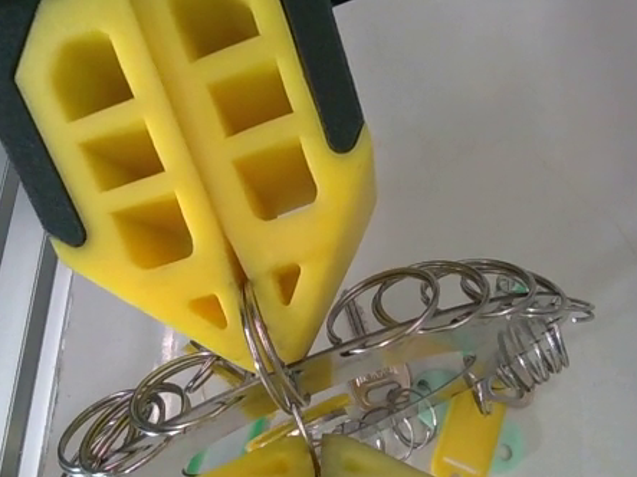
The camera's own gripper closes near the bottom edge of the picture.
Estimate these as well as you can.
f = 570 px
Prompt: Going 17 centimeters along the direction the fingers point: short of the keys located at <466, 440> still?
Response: no

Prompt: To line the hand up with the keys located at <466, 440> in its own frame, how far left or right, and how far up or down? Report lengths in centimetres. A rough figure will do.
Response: 5 centimeters right; 8 centimeters down

